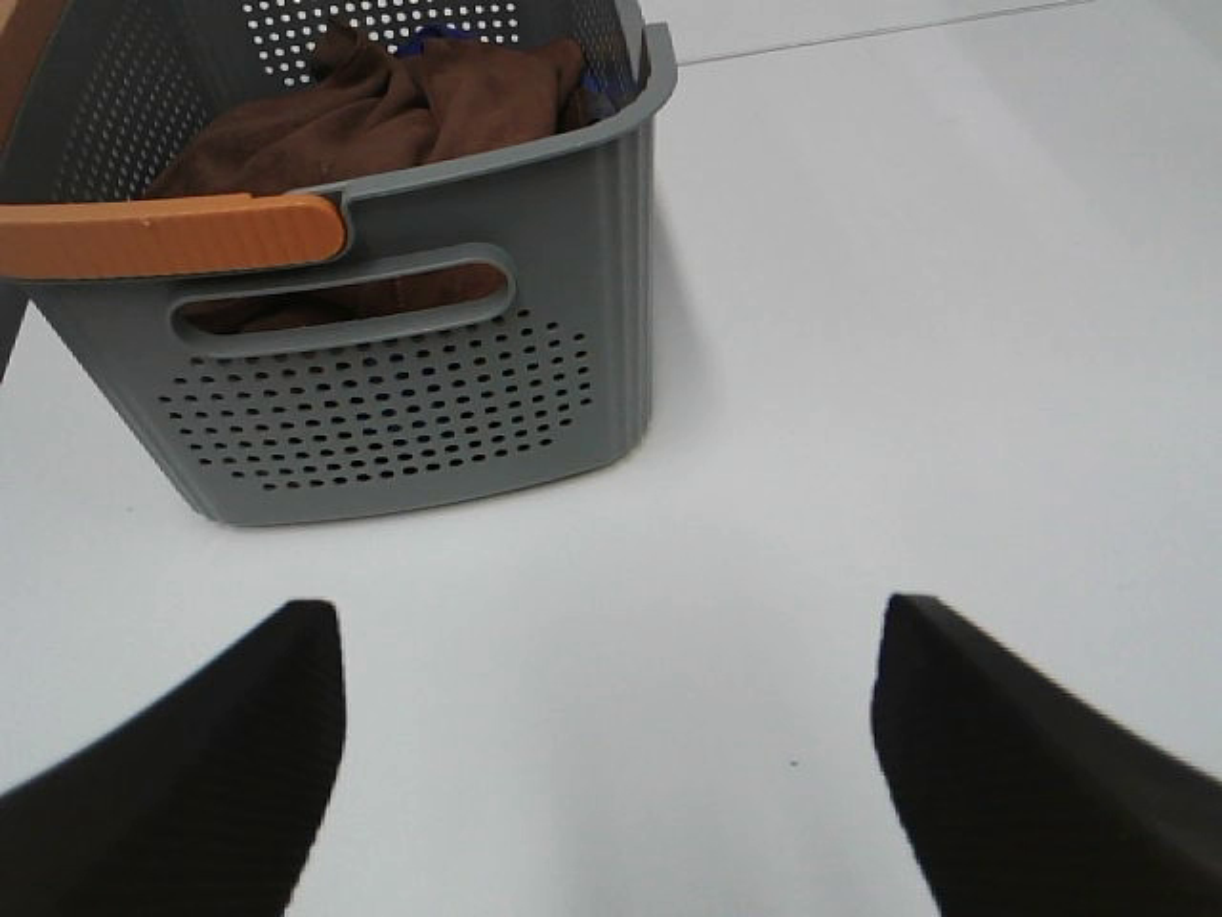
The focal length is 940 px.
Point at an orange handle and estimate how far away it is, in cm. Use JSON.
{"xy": [174, 234], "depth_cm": 30.3}
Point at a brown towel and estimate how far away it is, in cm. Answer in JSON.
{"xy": [384, 115], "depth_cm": 49.4}
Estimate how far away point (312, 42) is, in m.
0.620
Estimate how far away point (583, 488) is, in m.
0.456
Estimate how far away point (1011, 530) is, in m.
0.425
